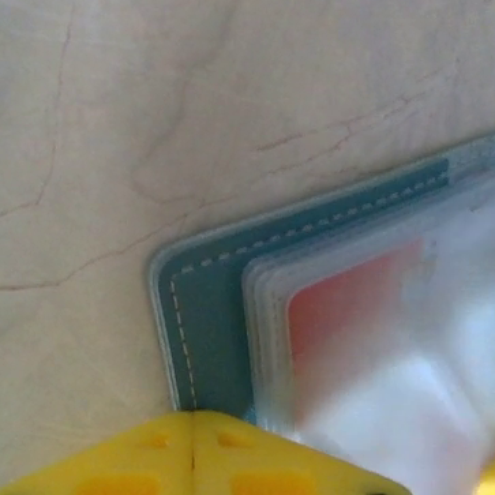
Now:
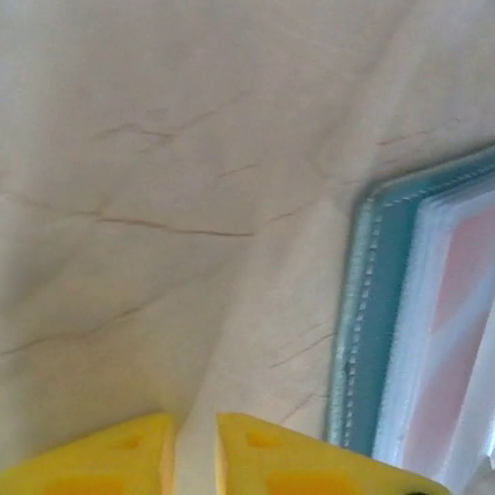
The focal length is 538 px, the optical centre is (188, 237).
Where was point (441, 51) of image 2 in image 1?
[341, 16]
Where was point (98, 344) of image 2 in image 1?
out of view
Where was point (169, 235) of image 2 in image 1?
out of view
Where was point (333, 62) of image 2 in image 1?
[133, 60]
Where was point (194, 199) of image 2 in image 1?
out of view
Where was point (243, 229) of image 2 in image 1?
[40, 278]
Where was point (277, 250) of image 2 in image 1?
[108, 295]
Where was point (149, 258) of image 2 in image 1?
out of view
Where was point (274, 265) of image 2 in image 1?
[110, 313]
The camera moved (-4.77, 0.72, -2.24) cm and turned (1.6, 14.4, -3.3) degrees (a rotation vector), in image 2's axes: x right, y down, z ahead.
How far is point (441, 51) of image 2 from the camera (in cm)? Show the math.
Same point in image 1: (341, 16)
Lens distortion: small
Without the rotation = (341, 16) rotated by (-1.6, -14.4, 3.3) degrees = (212, 47)
Parallax in x = 212 − 441 = -229 px
Pixels from centre = 212 − 188 = 24 px
Depth = (focal length × move right − pixels from centre × move ahead) ÷ parallax = (538 × (-4.77) − 24 × (-2.24)) ÷ (-229) = (-2566.26 − (-53.76)) ÷ (-229) = -2512.5 ÷ (-229) = 11.0 cm
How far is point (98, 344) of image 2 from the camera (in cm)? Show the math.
Same point in image 1: out of view, so can't triangulate
Estimated depth ≈ 7.7 cm
